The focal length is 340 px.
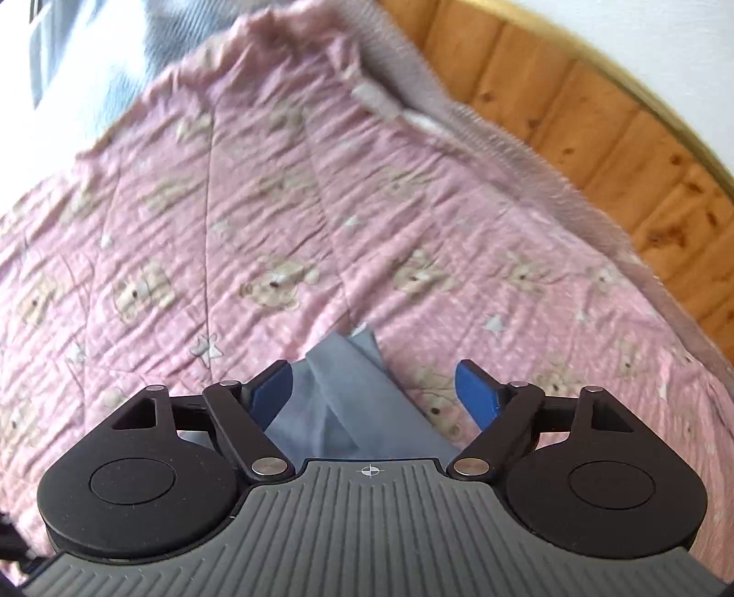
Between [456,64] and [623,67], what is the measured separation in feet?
0.682

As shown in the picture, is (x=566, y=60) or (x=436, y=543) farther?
(x=566, y=60)

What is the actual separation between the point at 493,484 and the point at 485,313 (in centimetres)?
26.5

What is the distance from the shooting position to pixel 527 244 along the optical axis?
1.189 feet

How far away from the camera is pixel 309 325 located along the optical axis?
26.3 cm

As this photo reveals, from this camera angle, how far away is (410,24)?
340mm

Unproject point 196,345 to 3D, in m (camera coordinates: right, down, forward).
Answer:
(-0.139, 0.046, 0.234)

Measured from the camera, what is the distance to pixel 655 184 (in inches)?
10.91

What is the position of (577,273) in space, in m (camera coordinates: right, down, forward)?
(0.245, -0.015, 0.356)

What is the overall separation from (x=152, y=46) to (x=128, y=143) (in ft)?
0.667

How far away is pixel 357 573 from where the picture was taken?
33mm

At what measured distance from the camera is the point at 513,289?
32.7 centimetres

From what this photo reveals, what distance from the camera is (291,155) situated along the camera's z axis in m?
0.362

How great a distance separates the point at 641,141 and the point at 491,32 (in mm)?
212

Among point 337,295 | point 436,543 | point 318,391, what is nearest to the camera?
point 436,543

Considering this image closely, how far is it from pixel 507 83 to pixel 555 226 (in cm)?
18.6

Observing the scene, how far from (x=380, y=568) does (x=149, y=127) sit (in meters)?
0.492

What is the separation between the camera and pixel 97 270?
0.783ft

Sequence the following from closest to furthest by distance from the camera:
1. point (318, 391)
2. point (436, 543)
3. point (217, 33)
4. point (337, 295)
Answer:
point (436, 543), point (318, 391), point (337, 295), point (217, 33)

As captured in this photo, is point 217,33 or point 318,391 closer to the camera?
point 318,391

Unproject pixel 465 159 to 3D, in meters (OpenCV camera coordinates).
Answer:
(0.114, -0.159, 0.394)

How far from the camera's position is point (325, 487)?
1.98 inches

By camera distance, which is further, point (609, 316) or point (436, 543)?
point (609, 316)
